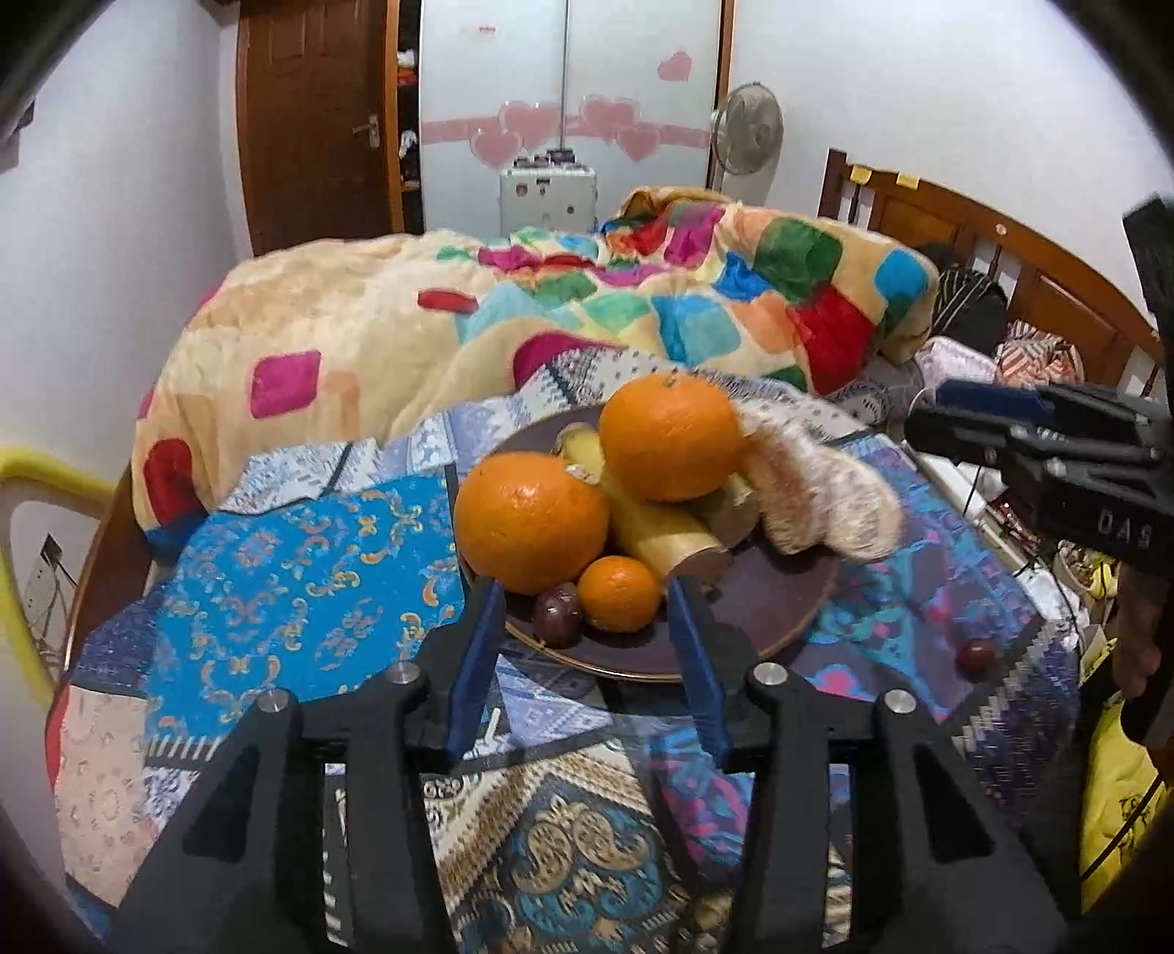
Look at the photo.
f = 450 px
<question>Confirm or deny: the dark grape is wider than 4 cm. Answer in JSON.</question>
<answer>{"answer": false}</answer>
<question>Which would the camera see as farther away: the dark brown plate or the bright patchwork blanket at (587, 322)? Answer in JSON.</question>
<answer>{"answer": "bright patchwork blanket"}</answer>
